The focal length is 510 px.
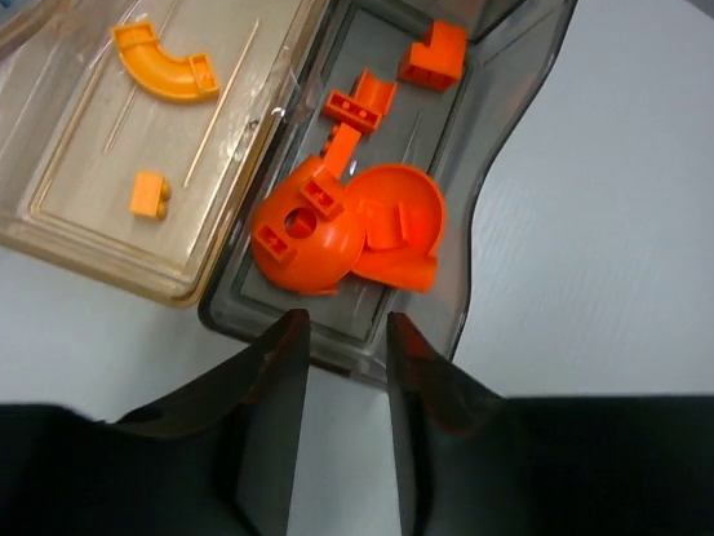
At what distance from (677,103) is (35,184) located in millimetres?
310

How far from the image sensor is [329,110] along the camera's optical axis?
8.20 inches

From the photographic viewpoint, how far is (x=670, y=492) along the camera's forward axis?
0.030 m

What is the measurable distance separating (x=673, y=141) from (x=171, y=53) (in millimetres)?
255

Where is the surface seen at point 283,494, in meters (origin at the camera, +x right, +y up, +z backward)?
(-0.015, -0.047, -0.105)

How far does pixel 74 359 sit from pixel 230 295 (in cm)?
6.2

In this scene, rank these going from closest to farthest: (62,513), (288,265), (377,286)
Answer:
(62,513) → (288,265) → (377,286)

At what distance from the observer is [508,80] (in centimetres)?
20.5

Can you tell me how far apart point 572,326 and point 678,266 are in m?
0.074

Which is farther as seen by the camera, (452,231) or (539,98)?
(539,98)

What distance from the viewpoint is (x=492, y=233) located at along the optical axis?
238mm

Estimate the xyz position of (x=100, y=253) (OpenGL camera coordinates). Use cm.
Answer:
(-9.9, 0.5, -19.4)

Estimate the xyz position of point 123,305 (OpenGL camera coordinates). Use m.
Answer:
(-0.091, -0.014, -0.196)

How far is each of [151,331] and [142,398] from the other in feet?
0.086

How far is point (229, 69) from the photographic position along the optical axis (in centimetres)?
20.8

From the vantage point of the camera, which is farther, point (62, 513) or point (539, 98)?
point (539, 98)

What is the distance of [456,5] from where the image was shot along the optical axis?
0.210 meters

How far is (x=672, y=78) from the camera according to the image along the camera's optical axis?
0.268 m

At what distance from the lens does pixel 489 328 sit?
9.31 inches

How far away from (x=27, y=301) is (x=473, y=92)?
20.6cm

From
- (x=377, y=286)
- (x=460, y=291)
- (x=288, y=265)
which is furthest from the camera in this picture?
(x=377, y=286)

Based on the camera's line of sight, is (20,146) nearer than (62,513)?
No

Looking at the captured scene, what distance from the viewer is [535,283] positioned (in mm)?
243
